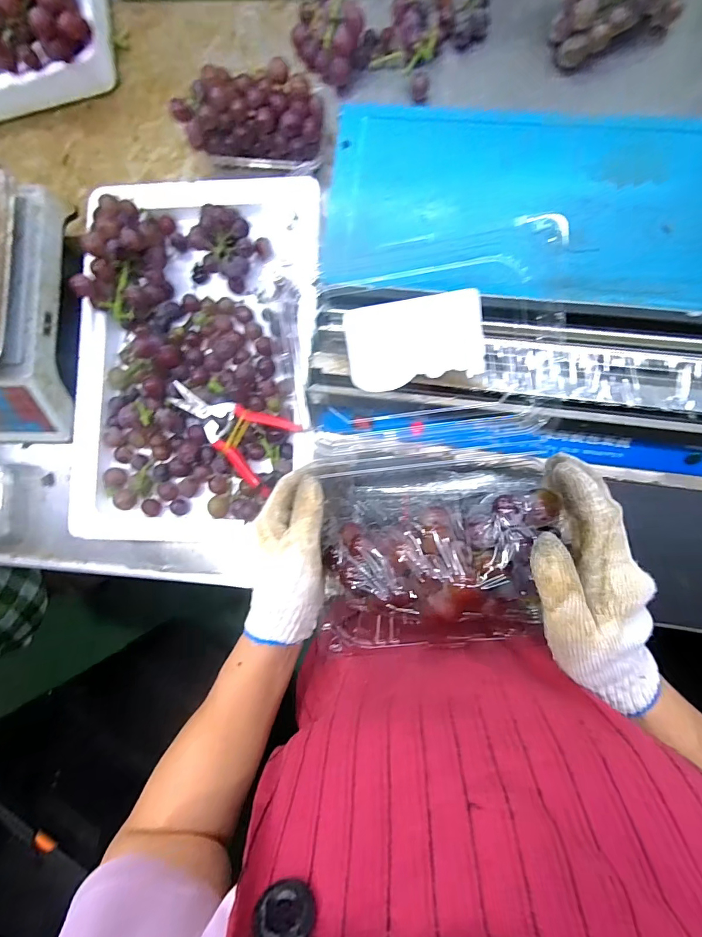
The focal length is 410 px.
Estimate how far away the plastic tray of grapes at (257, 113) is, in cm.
52.3
